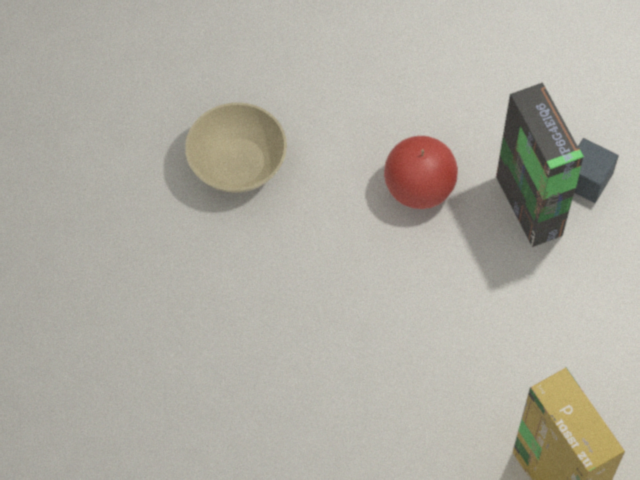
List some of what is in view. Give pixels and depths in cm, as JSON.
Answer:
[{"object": "box", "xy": [538, 164], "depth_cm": 165.5}]

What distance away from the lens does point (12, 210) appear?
180.8 centimetres

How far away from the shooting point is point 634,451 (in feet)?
5.50

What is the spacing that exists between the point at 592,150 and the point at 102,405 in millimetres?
585

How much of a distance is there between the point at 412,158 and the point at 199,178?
0.24 m

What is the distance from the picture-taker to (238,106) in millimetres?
1822

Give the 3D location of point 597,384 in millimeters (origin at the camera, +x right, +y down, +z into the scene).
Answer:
(285, 148, 1708)

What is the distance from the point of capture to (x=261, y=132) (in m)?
1.83

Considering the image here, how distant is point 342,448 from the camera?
5.514 feet

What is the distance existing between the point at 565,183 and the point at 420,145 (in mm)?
170

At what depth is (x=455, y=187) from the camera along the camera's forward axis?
1814 millimetres

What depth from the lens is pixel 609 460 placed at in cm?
148.5

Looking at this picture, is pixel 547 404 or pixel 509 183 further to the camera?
pixel 509 183

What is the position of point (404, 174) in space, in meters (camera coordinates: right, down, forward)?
(0.089, -0.069, 1.747)

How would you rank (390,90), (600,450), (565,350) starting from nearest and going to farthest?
(600,450)
(565,350)
(390,90)

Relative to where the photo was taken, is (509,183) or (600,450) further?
(509,183)

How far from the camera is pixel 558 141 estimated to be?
5.375ft

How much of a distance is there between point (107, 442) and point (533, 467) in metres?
0.43
